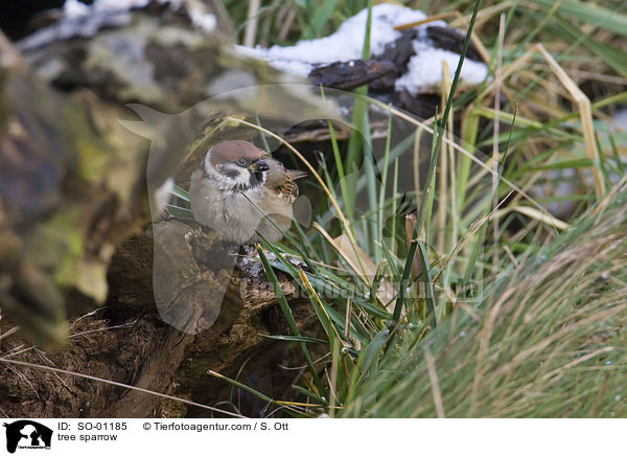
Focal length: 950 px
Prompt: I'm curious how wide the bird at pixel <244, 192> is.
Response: 2.2 in

